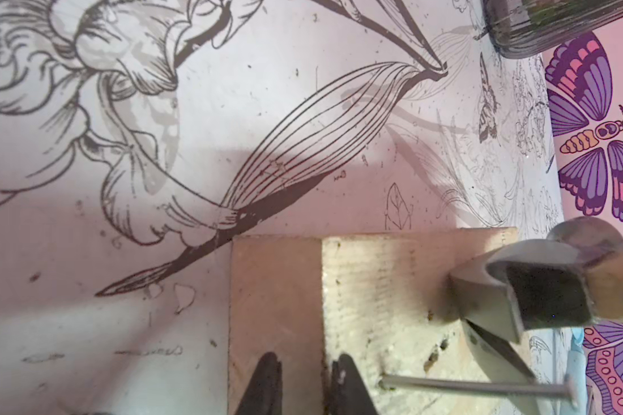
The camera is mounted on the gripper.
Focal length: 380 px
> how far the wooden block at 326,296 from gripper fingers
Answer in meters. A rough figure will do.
0.02 m.
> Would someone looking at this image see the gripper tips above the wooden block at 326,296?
No.
